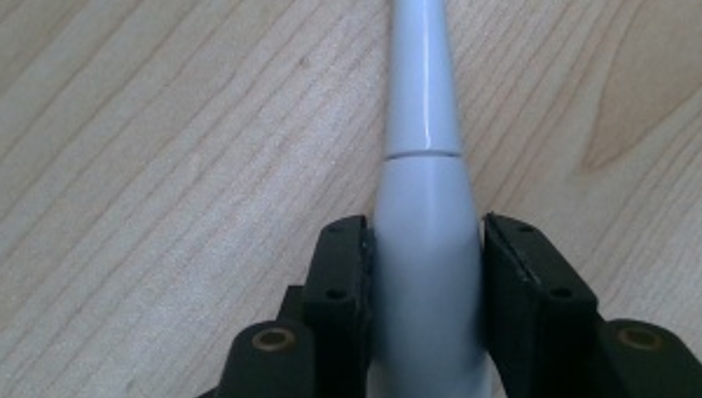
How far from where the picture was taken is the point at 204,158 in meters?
0.11

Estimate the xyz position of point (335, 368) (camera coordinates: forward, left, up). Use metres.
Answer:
(0.073, 0.002, -0.025)

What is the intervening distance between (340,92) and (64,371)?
85mm

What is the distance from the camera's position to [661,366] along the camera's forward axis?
61 millimetres

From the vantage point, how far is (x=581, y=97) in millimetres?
115

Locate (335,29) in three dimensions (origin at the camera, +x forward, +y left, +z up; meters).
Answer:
(0.116, 0.003, 0.038)

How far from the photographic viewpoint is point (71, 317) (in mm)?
111

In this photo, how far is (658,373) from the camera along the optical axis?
0.06m

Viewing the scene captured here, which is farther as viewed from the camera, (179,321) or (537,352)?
(179,321)

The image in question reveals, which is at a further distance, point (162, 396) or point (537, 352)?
point (162, 396)

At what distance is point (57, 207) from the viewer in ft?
0.37

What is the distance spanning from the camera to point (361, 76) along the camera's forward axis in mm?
115

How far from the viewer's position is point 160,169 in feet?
0.37

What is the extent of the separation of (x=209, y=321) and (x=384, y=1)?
8.1cm

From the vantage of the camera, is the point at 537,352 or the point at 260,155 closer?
the point at 537,352

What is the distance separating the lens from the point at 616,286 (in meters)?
0.11

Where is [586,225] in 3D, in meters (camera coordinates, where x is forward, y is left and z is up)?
(0.113, -0.054, -0.006)

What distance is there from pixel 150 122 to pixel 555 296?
0.296 ft

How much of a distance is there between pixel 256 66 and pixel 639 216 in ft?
0.31

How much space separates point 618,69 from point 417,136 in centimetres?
6.0
